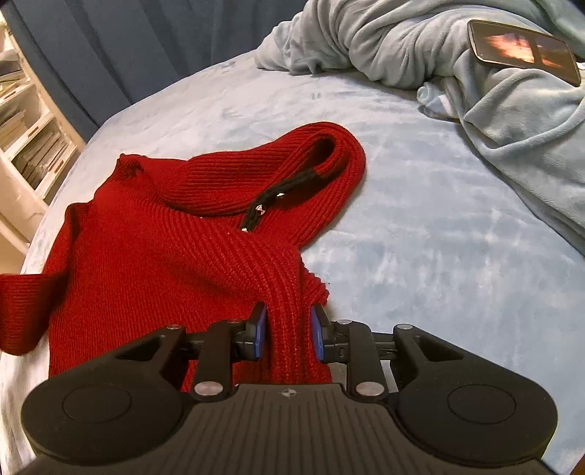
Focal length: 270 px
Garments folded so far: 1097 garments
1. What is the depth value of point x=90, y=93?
87.4 centimeters
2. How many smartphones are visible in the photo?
There is one smartphone visible.
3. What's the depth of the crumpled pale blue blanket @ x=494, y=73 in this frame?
20.8 centimeters
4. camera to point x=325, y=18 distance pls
41.1 centimeters
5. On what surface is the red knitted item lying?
On a bed.
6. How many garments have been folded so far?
A total of 1097 garments have been folded so far.
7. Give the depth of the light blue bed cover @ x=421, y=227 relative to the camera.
25.7 centimeters
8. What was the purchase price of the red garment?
The photo cannot tell.
